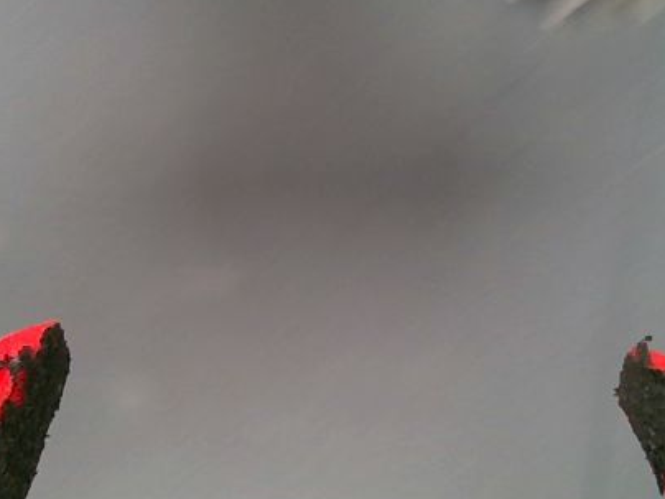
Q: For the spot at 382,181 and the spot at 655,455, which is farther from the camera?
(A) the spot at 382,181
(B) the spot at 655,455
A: A
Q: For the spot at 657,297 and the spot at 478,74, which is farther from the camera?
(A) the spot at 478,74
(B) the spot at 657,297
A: B
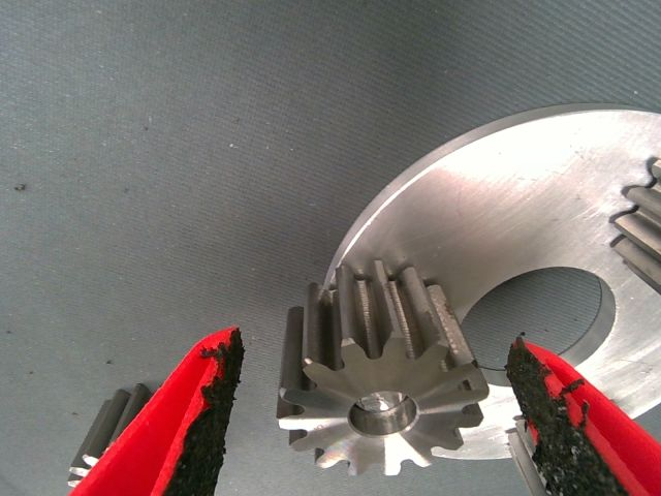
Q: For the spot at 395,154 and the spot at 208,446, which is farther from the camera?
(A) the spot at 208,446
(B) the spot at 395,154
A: B
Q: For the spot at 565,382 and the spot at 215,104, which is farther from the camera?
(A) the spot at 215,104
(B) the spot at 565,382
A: A
